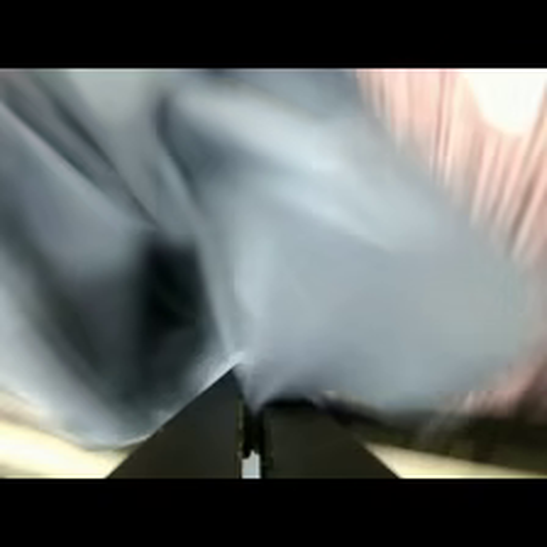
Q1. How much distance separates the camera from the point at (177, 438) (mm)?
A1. 133 mm

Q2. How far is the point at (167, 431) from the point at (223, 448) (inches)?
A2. 0.6 in

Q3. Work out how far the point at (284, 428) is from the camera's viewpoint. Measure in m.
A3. 0.141 m

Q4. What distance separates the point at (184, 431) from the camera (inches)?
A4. 5.4 in

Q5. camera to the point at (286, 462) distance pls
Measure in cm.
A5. 13.1 cm

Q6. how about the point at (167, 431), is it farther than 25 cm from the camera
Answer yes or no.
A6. no

